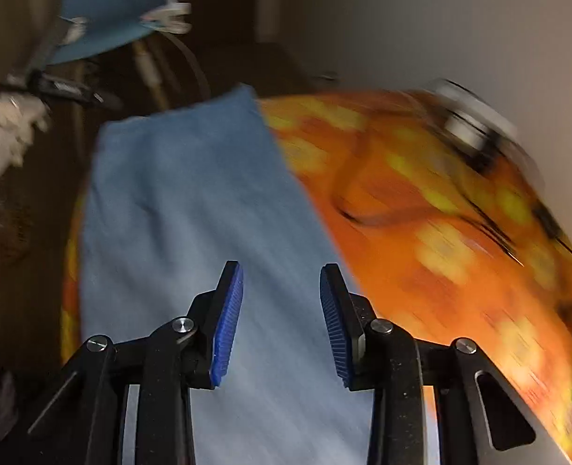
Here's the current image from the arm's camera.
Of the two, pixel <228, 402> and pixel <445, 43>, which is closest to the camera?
I'd say pixel <228, 402>.
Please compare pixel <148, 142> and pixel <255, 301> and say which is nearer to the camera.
Should be pixel <255, 301>.
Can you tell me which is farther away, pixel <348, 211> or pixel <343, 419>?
I'd go with pixel <348, 211>.
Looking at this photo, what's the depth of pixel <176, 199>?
Approximately 281 mm.
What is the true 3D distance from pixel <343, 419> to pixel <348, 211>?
roughly 204 mm
